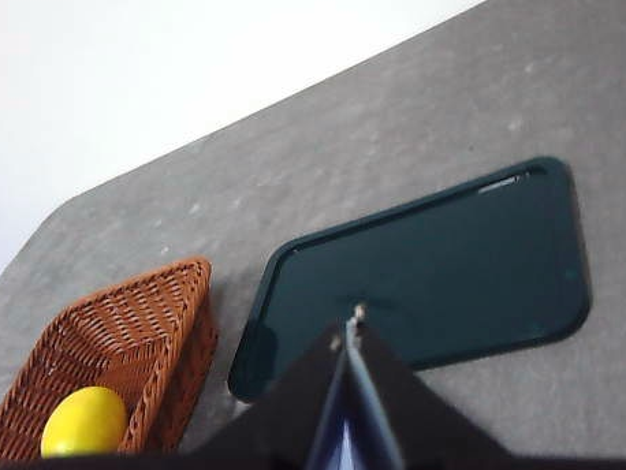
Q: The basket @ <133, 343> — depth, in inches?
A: Roughly 22.9 inches.
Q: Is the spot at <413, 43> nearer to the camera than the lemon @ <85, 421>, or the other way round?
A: The lemon @ <85, 421>.
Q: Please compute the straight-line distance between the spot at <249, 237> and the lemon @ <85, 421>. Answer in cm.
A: Roughly 24.2 centimeters.
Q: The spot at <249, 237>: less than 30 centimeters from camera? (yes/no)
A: No.
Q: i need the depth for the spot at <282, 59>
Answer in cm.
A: Roughly 82.7 centimeters.
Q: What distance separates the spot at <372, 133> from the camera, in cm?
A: Roughly 64.3 centimeters.
